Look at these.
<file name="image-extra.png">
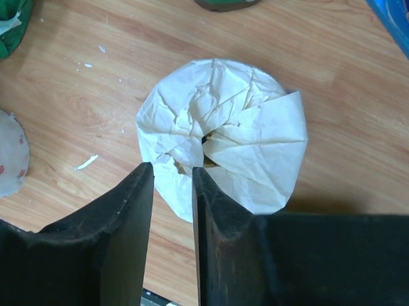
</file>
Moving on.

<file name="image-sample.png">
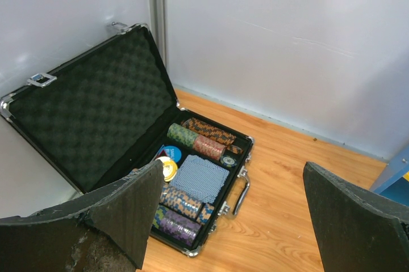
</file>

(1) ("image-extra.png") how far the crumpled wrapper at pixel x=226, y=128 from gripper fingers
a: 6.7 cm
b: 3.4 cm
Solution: a
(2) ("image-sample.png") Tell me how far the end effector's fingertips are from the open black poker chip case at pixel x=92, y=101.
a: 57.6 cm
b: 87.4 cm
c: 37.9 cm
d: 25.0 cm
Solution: c
